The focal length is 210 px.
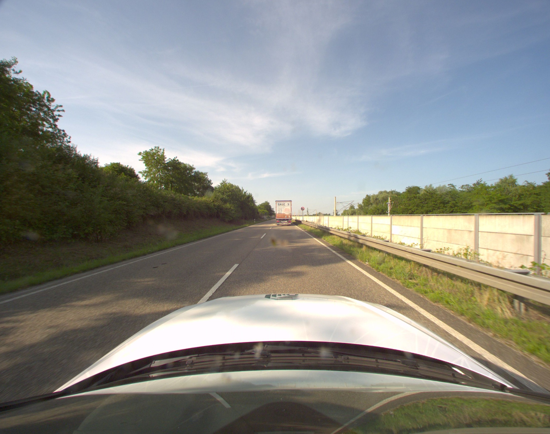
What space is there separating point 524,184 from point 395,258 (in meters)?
84.2

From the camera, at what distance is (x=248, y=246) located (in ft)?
35.0

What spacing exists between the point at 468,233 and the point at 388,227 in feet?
33.2

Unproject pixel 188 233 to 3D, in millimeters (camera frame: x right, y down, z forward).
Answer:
(-8200, 1564, 18786)

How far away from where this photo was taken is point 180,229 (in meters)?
18.8

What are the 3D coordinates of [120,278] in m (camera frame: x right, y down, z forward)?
(-3.97, 1.55, 5.17)

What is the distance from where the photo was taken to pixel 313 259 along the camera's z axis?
742cm

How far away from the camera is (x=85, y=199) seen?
398 inches

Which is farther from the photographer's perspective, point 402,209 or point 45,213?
point 402,209

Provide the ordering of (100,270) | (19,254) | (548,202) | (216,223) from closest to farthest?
(100,270) → (19,254) → (216,223) → (548,202)

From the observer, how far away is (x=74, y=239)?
958 cm

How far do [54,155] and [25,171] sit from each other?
356 cm

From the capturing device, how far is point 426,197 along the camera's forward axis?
217 ft

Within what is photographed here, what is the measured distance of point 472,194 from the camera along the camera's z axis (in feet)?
232

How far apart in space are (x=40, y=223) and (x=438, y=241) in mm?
23494

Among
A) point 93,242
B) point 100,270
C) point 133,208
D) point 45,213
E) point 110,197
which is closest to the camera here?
point 100,270

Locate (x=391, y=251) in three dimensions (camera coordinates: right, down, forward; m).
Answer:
(3.33, 1.05, 6.07)

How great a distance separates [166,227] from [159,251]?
998 centimetres

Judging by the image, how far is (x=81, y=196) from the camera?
34.7ft

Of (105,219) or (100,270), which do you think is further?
(105,219)

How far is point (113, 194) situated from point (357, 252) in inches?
556

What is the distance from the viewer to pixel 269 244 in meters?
11.5
